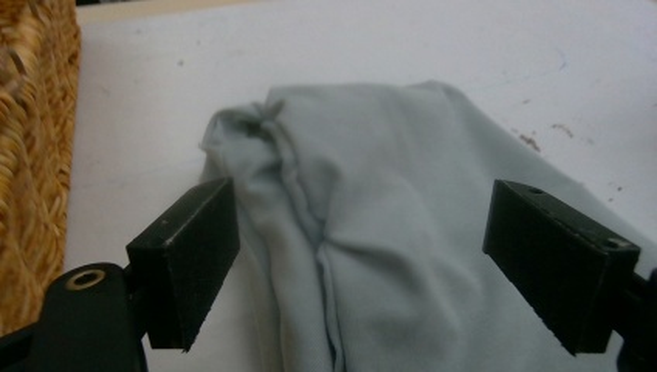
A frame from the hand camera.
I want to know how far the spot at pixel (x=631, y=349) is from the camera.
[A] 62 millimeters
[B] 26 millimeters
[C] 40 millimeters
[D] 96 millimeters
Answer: [A]
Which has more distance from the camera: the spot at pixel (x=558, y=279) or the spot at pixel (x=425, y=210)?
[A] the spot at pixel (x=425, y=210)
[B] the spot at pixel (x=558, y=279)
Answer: [A]
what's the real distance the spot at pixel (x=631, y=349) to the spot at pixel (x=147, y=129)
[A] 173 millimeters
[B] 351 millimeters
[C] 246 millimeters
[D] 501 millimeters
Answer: [C]
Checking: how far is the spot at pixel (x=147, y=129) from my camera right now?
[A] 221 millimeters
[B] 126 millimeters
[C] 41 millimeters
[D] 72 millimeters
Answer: [A]
